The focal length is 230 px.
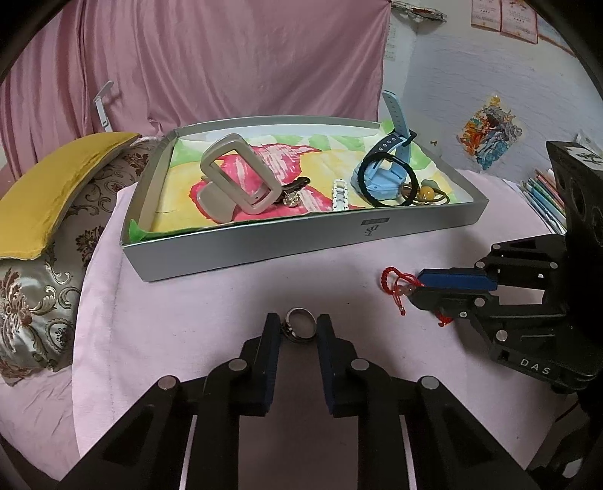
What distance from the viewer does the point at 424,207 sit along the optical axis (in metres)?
0.16

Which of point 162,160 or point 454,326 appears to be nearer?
point 454,326

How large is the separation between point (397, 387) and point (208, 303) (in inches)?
4.39

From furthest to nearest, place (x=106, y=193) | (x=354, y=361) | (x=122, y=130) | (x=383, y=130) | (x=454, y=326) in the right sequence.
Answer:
(x=122, y=130) → (x=106, y=193) → (x=383, y=130) → (x=454, y=326) → (x=354, y=361)

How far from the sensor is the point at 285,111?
107.4cm

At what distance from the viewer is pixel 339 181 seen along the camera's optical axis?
8.08 inches

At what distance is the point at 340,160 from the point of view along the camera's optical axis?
0.872 ft

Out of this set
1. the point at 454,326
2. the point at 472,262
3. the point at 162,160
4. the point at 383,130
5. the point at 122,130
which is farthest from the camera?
the point at 122,130

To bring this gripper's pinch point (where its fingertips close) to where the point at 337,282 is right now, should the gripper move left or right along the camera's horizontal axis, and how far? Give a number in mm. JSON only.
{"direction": "right", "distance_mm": 26}

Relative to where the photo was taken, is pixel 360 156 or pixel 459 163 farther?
pixel 459 163

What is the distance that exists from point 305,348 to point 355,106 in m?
1.42

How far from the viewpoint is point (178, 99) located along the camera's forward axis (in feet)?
2.81

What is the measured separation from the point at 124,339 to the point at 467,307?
208mm

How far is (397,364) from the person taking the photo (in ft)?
0.38

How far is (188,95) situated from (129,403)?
130.0cm

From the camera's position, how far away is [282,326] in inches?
4.92

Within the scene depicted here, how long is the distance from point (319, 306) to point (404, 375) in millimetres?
67

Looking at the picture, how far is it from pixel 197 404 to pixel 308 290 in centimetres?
9.7

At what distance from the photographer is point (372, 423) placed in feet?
0.17

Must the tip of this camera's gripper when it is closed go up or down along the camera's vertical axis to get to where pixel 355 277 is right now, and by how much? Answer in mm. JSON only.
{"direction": "up", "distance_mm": 24}

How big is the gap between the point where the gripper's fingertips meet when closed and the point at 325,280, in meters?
0.04

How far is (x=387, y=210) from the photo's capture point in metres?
0.15

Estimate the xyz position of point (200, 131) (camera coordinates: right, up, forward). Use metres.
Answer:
(-0.139, 0.188, 0.273)

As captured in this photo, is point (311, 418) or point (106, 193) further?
point (106, 193)

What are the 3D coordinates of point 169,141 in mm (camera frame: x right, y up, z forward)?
(-169, 159, 240)

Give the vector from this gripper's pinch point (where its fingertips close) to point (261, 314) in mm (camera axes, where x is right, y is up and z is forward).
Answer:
(-21, 4, 1)

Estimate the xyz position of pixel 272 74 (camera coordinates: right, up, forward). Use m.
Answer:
(-0.127, 0.958, 0.888)
